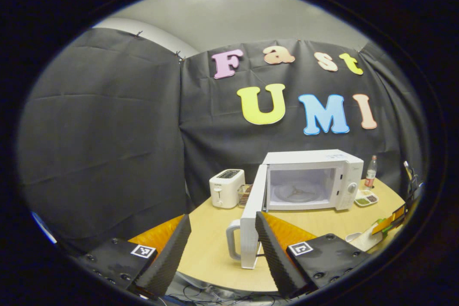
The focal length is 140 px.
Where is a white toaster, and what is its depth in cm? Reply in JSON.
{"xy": [226, 182], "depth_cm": 64.9}
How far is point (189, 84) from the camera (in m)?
1.049
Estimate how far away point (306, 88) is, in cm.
73.5
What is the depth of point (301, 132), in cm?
81.3
